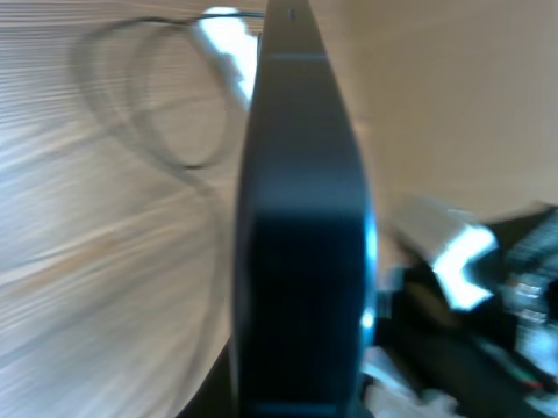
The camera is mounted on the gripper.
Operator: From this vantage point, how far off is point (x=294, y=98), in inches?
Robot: Approximately 2.6 inches.
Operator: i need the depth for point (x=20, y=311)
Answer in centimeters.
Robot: Maybe 34.2 centimeters.
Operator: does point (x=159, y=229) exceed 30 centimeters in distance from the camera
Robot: Yes.
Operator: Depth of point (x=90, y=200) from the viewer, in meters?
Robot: Maybe 0.403 meters.
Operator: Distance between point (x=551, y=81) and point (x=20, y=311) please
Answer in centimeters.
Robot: Best guess: 96.6 centimeters.
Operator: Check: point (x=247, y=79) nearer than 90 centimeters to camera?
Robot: Yes.
